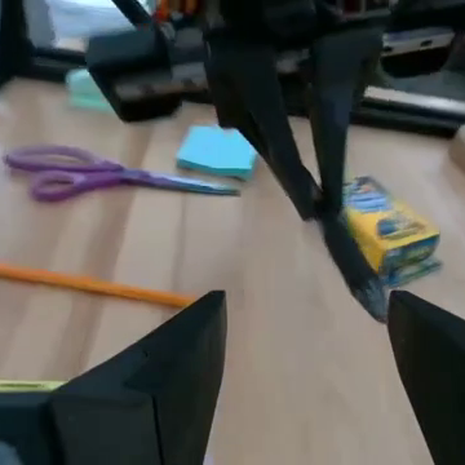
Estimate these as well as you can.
How should I move, left or right, to get my gripper in line with the orange pencil at <8, 271>?
Answer: Confirmed: left.
Quick check: fingertips to the orange pencil at <8, 271>, along the approach axis, how far?
Answer: 15.4 cm in the pointing direction.
